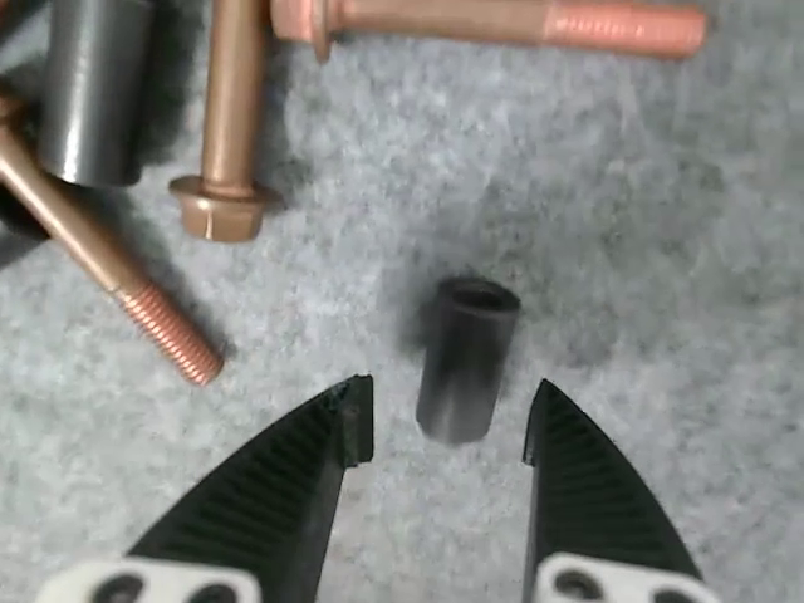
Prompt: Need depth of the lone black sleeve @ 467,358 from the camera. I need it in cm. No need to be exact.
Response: Close to 12 centimetres.

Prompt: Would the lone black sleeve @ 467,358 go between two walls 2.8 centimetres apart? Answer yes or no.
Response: yes

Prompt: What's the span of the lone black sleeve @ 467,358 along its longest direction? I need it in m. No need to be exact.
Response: Roughly 0.04 metres at its longest.

